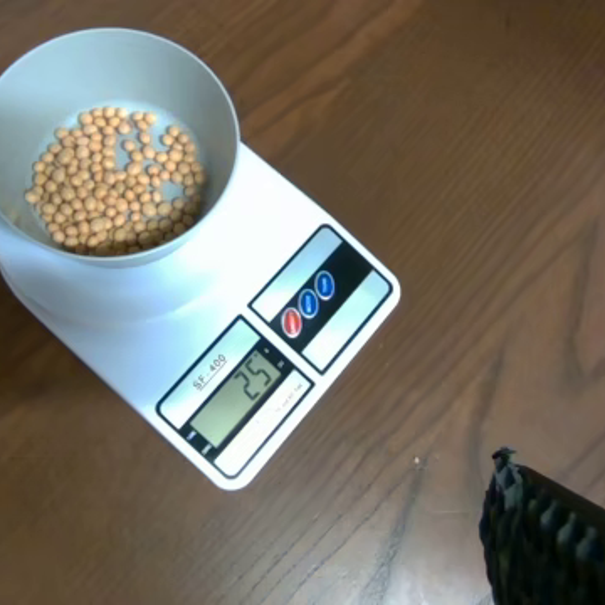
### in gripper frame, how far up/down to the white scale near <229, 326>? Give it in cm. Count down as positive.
6.8

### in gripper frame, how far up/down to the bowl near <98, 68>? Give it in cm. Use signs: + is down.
-5.7

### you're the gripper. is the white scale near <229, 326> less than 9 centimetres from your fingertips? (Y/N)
N

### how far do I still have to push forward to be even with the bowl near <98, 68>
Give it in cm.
23.0

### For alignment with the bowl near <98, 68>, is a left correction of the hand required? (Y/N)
Y

